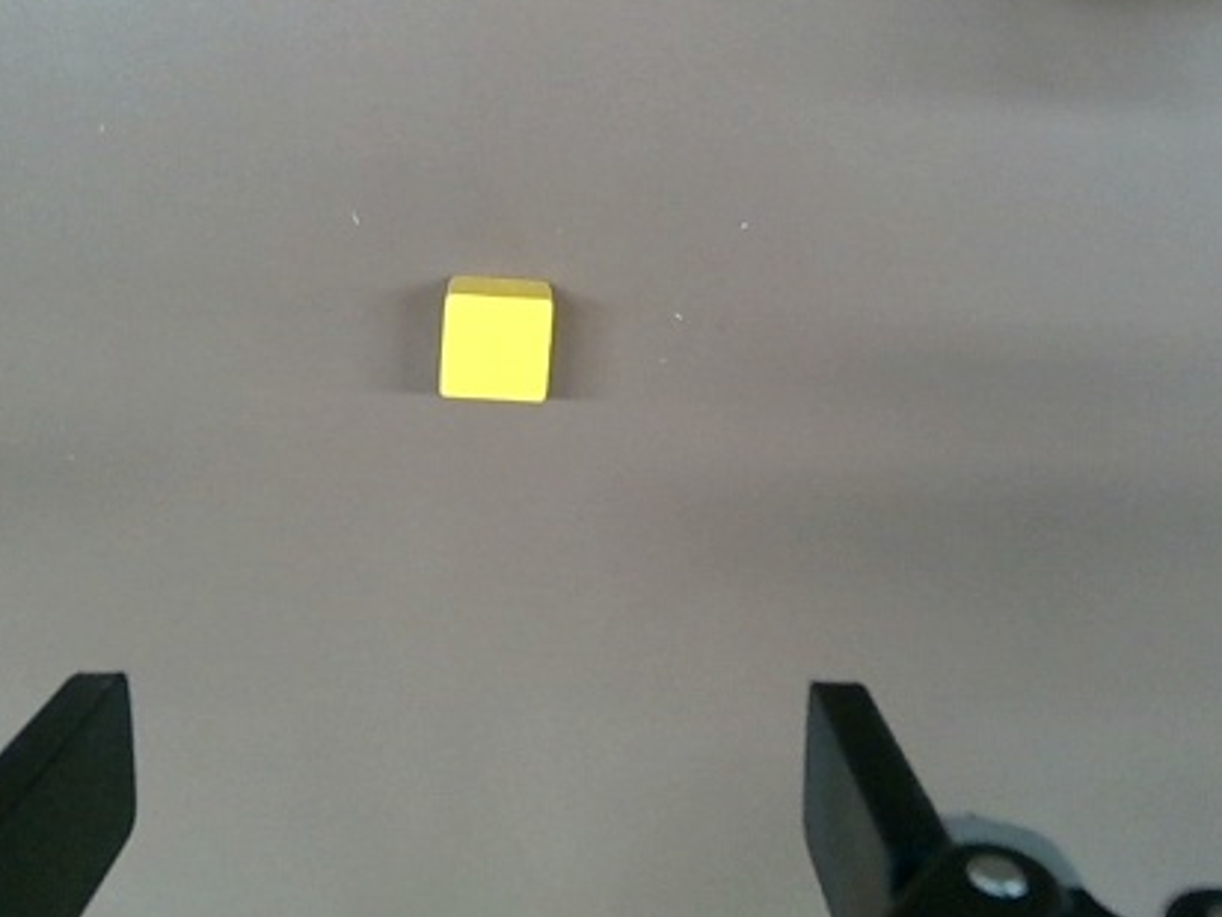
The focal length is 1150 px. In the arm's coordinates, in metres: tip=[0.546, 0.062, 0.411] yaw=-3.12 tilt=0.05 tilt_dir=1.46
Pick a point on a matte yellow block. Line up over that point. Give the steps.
Matte yellow block: at (499, 319)
Where the gripper would land: (530, 286)
Offset right in the image ~ -0.014 m
Offset up in the image ~ -0.012 m
Image right, in the arm's axes = (cos(yaw), sin(yaw)) = (cos(-3.12), sin(-3.12)) = (-1.000, -0.022)
Image up, in the arm's axes = (-sin(yaw), cos(yaw)) = (0.022, -1.000)
Move = offset right * image right + offset up * image up = -0.014 * (-1.000, -0.022) + (-0.012) * (0.022, -1.000) = (0.014, 0.012) m
New position = tip + move = (0.546, 0.062) + (0.014, 0.012) = (0.560, 0.074) m
Length of the move = sqrt(0.014**2 + 0.012**2) = 0.018 m
Lined up before moving (within 0.02 m)? 0.018 < 0.02, so yes
